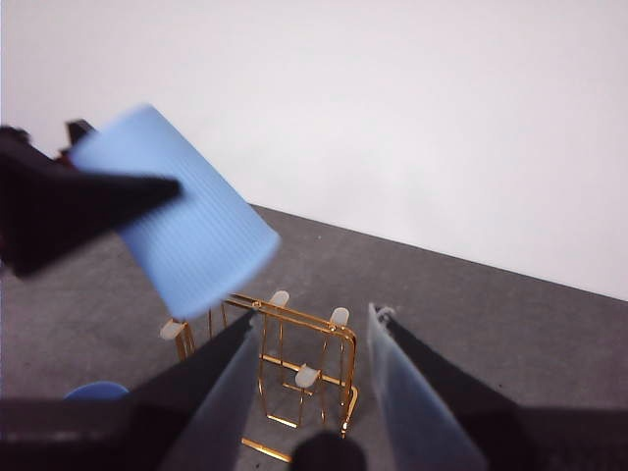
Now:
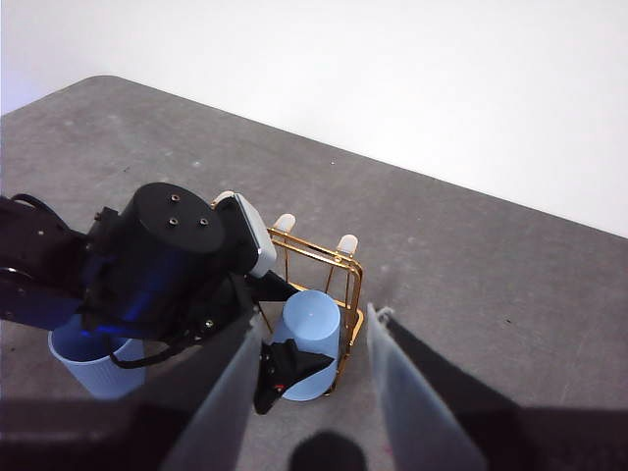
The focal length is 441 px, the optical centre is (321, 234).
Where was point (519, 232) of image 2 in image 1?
[502, 295]
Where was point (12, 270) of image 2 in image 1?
moved
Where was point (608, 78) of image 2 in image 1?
[566, 151]
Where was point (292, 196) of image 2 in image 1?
[282, 272]
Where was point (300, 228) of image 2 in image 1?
[292, 302]
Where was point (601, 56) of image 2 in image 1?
[556, 131]
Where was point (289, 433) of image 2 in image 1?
out of view
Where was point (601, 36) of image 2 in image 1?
[553, 115]
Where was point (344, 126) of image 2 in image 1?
[328, 202]
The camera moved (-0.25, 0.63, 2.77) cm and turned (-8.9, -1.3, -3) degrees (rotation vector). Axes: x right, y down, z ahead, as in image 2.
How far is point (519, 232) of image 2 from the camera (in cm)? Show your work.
Same point in image 1: (502, 295)
Lens distortion: small
Without the rotation = (502, 295) rotated by (8.9, 1.3, 3) degrees = (510, 236)
Shift in x = 510 - 519 = -9 px, too small to triangulate
Estimated depth ≈ 75.0 cm
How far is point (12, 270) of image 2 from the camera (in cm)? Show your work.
Same point in image 1: it moved, so can't triangulate
Estimated depth ≈ 26.5 cm
